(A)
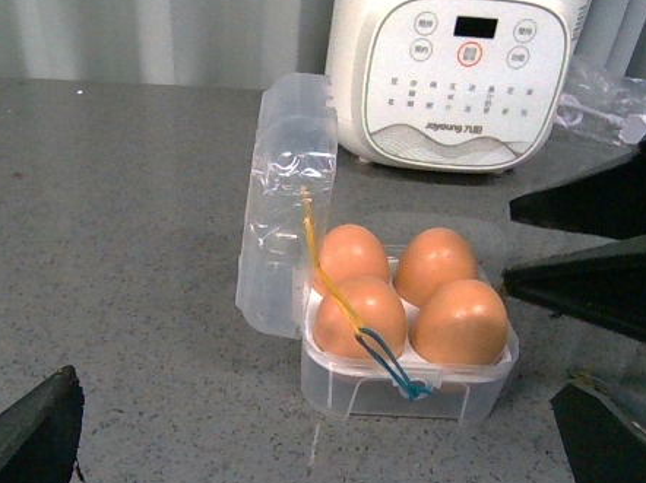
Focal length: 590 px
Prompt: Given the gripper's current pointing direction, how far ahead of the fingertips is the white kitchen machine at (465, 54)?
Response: Still 393 mm.

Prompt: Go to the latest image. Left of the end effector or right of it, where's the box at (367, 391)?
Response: My answer: right.

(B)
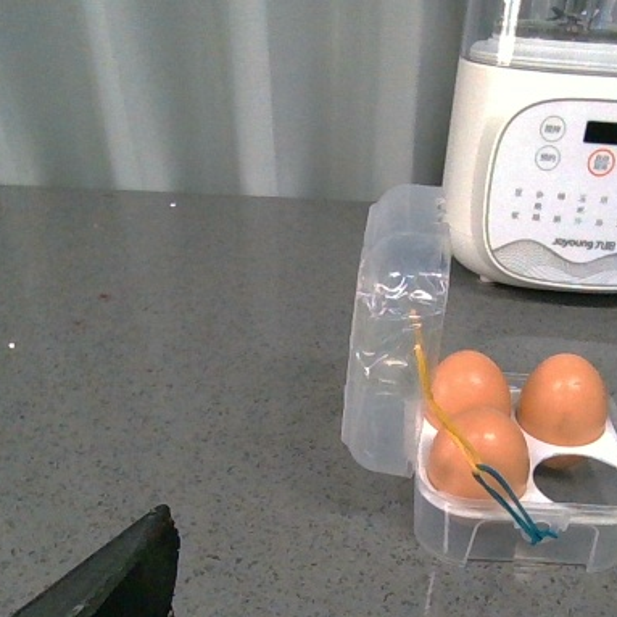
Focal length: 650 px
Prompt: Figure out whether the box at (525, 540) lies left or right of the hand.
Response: Looks like right.

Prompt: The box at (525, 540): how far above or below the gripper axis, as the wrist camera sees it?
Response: That's 117 mm down, gripper frame.

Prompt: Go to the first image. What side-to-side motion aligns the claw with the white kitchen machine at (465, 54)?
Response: For the white kitchen machine at (465, 54): 145 mm to the right.

